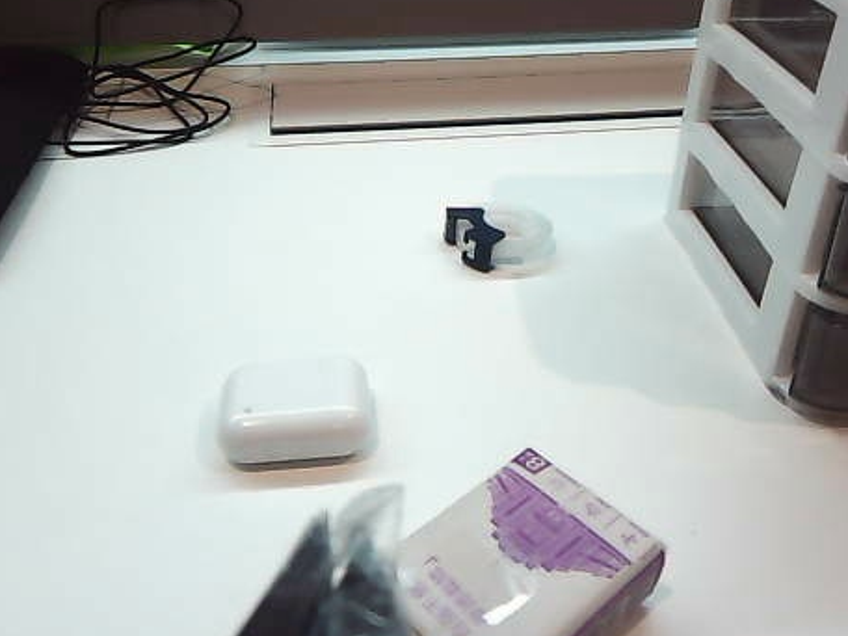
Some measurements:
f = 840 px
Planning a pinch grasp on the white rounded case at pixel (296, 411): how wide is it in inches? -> 1.5 inches
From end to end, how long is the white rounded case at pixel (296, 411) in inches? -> 2.2 inches
